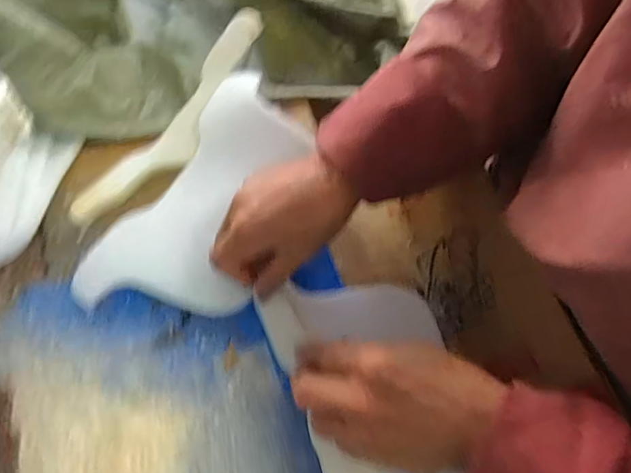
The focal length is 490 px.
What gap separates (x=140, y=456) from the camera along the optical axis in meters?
0.358

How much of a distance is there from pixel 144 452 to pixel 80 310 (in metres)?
0.123

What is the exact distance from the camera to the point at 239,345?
0.404 metres

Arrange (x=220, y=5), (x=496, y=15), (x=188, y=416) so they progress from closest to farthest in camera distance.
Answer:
(x=496, y=15), (x=188, y=416), (x=220, y=5)

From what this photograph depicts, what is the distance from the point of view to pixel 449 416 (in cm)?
28.5

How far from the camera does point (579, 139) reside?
301mm

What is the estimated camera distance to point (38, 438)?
35.1 cm

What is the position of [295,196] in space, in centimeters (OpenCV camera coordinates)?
(-1.4, -2.8, 34.8)

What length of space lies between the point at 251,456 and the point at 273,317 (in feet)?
0.344

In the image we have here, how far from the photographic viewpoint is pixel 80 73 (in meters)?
0.472

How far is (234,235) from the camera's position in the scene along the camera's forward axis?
1.158 feet

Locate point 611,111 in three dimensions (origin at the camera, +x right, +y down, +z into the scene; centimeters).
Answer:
(16.6, -7.0, 27.7)

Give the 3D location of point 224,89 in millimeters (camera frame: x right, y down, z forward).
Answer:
(-88, -142, 478)

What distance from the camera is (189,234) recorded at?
422 millimetres

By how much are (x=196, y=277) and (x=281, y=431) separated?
142 millimetres

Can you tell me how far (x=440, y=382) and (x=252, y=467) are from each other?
159 mm

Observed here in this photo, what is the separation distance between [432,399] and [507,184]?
17.0 centimetres

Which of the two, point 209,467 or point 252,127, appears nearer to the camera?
point 209,467

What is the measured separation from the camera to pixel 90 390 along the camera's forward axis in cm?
37.3

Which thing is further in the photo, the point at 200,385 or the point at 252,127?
the point at 252,127

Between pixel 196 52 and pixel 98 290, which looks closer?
pixel 98 290

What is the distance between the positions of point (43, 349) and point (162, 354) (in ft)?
0.293

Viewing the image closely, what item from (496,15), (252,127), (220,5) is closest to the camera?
(496,15)
